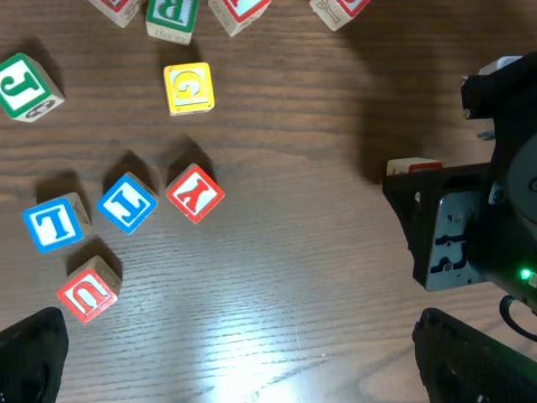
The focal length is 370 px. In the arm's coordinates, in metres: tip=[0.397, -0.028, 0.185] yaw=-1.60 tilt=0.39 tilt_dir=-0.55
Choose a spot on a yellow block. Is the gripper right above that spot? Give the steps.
Yellow block: pixel (188, 83)
Going straight down, the gripper lands at: (188, 222)
Offset right in the image ≈ -0.001 m
Offset up in the image ≈ 0.093 m
Image right, in the arm's axes = (cos(yaw), sin(yaw)) = (cos(-1.60), sin(-1.60)) = (-0.029, -1.000)
Image up, in the arm's axes = (-sin(yaw), cos(yaw)) = (1.000, -0.029)
Move = offset right × image right + offset up × image up = -0.001 × (-0.029, -1.000) + 0.093 × (1.000, -0.029) = (0.093, -0.002) m
Goal = tip + move = (0.397, -0.028) + (0.093, -0.002) = (0.490, -0.030) m
Length of the move = √(0.093² + (-0.002)²) = 0.093 m
Lined up (within 0.02 m)? 0.093 ≥ 0.02, so no
